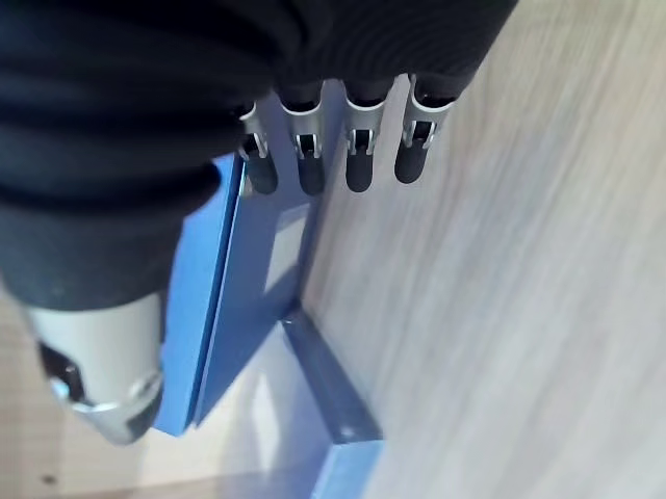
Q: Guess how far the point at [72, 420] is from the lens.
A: 342 mm
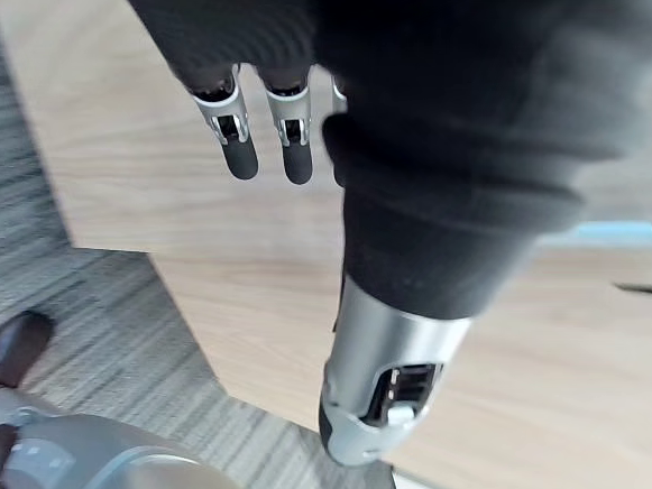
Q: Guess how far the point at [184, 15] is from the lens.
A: 60 mm
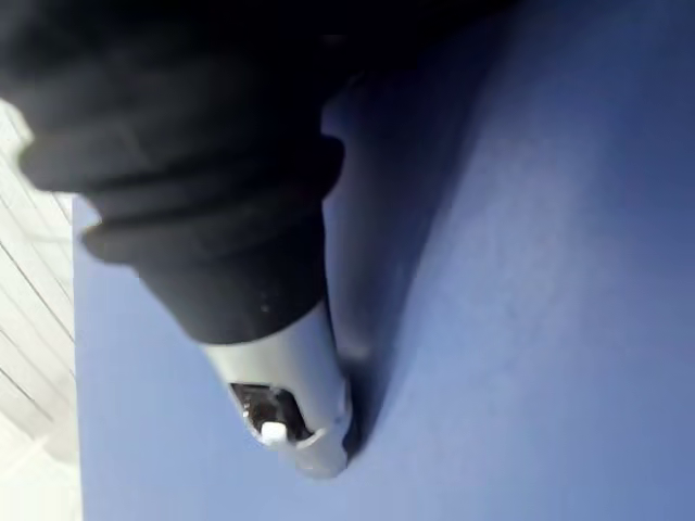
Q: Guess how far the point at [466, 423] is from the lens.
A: 92 mm
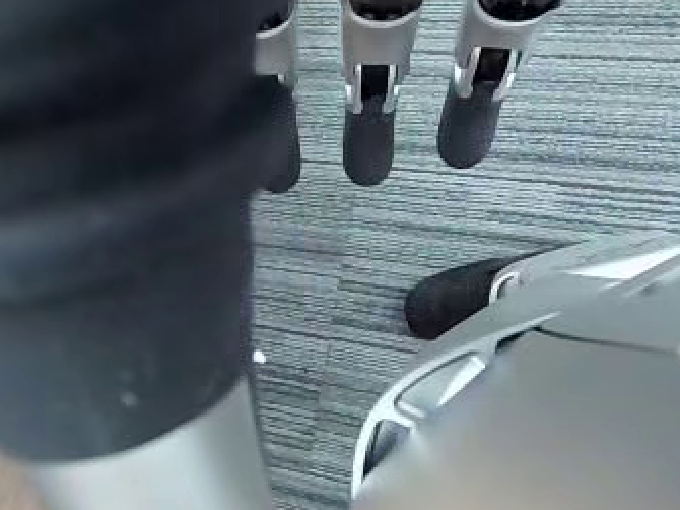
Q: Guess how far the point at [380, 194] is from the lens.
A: 626 mm
